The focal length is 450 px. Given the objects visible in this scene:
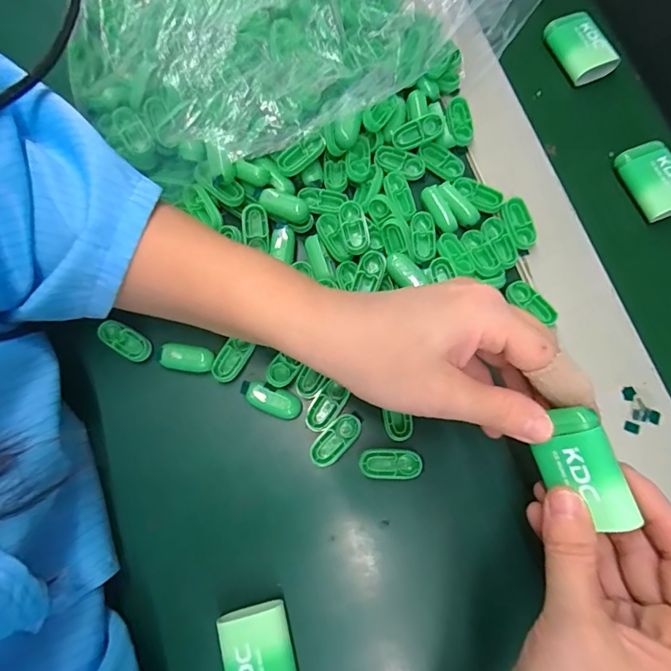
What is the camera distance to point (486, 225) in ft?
0.925

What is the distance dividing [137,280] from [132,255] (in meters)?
0.013

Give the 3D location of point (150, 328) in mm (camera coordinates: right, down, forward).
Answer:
(-110, -4, 266)

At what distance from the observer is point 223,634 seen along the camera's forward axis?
0.225 meters

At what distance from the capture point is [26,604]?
0.185 metres

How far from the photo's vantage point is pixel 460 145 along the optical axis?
0.299m

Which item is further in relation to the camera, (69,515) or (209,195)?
(209,195)

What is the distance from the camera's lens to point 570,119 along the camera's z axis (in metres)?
0.327

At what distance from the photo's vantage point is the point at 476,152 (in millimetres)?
303

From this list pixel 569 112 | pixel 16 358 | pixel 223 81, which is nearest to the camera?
pixel 16 358

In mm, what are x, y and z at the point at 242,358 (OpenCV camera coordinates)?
(-55, 13, 267)

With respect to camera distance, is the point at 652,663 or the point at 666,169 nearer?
the point at 652,663

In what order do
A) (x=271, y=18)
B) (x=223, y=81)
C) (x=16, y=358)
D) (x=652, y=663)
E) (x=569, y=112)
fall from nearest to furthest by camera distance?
(x=652, y=663)
(x=16, y=358)
(x=223, y=81)
(x=271, y=18)
(x=569, y=112)

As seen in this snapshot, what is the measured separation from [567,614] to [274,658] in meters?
0.141

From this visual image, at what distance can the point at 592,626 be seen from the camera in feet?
0.532

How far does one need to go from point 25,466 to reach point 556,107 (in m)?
0.397

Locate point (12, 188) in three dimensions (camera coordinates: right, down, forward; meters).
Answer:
(-0.152, -0.069, 0.212)

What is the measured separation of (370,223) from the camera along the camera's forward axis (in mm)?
281

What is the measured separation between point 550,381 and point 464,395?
4.0cm

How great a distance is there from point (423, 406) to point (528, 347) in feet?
0.169

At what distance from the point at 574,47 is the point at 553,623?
1.168 feet

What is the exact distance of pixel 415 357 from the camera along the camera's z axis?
184 millimetres

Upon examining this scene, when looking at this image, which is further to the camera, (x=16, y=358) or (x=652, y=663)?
(x=16, y=358)
